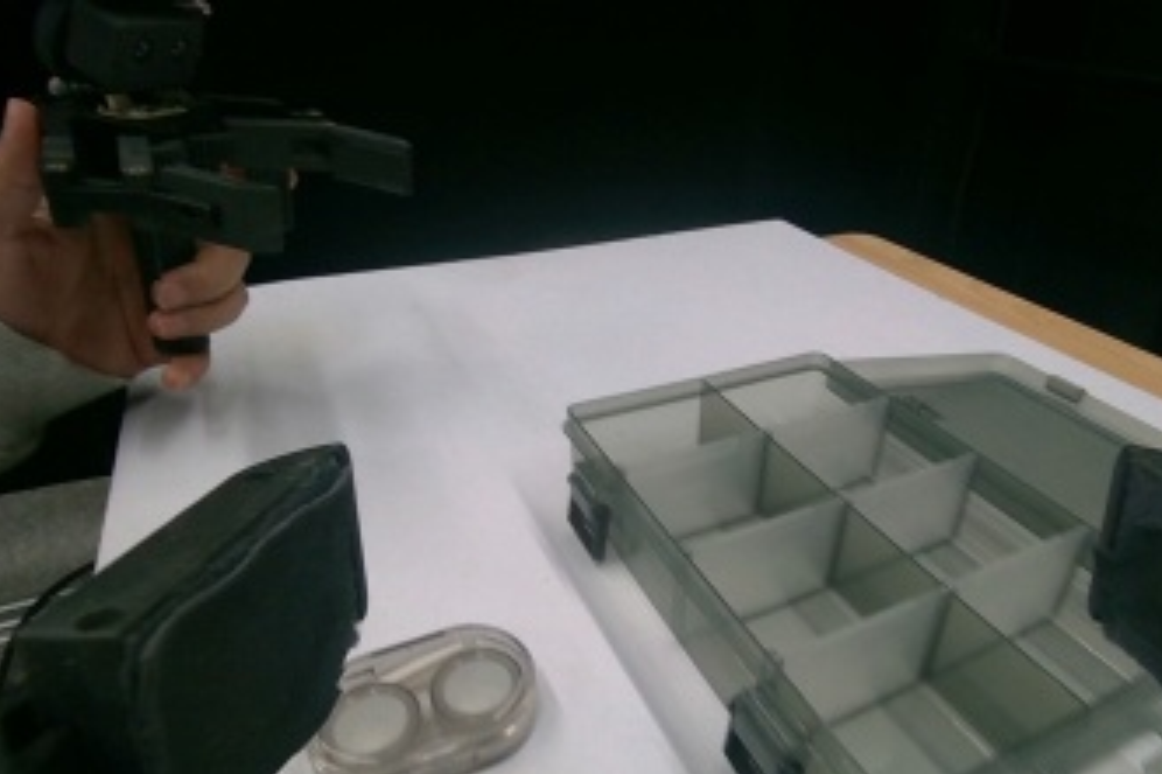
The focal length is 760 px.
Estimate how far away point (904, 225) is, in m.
1.368
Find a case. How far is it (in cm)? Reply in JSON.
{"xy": [428, 712], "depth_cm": 21.1}
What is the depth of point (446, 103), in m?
0.835
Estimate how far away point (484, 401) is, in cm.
39.4
